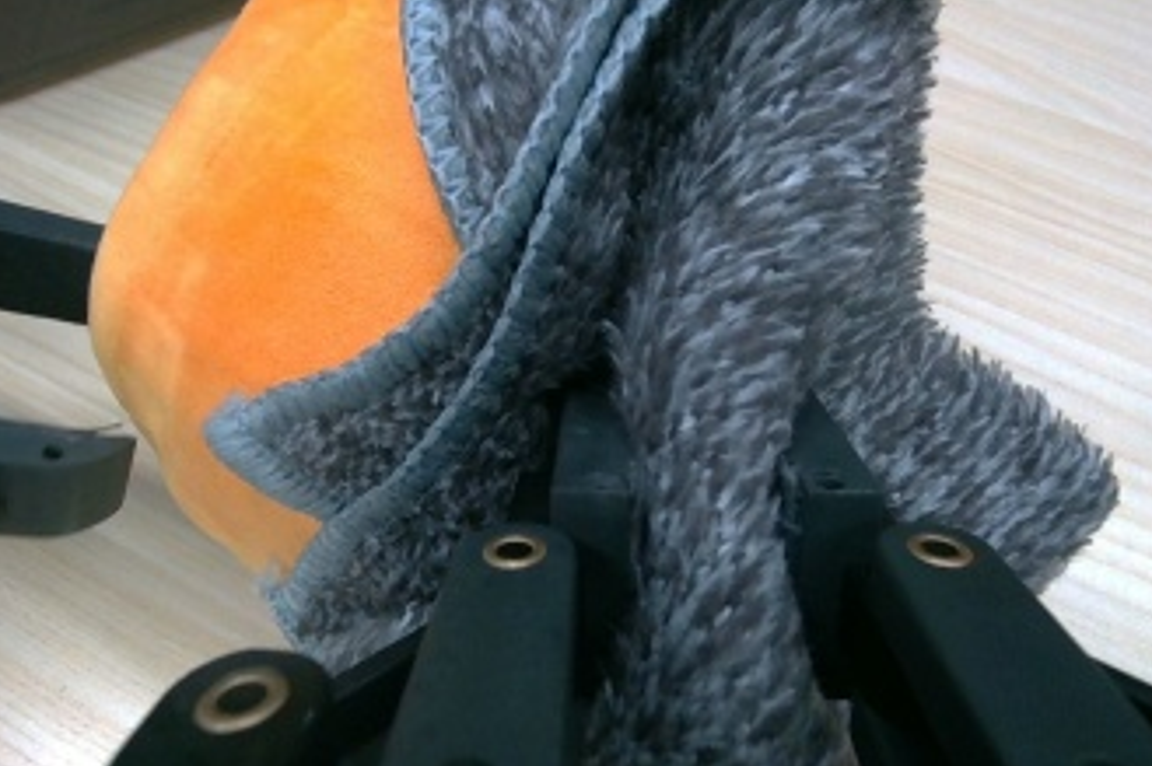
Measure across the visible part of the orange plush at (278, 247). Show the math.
Actual span ≈ 6.9 cm
Opposite edges: (165, 465), (398, 18)
Span in pixels = √((398 - 165)² + (465 - 18)²) = 504 px
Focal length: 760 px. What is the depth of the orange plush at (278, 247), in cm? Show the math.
Depth = focal length · actual span / span in pixels = 760 · 6.9 / 504 = 10.4 cm
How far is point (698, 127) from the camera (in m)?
0.087
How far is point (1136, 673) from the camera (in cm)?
18.5
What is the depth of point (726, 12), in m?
0.087
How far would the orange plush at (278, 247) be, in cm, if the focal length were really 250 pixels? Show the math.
Depth = focal length · actual span / span in pixels = 250 · 6.9 / 504 = 3.4 cm
